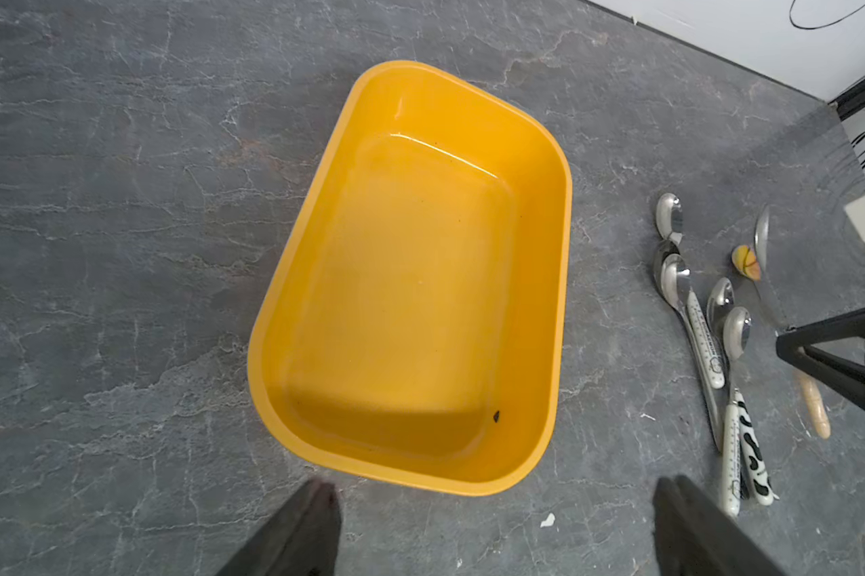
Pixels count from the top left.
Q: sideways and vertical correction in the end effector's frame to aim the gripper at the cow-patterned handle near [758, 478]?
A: 21.8 centimeters to the right / 24.6 centimeters down
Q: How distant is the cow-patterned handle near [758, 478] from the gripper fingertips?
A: Approximately 37.9 centimeters
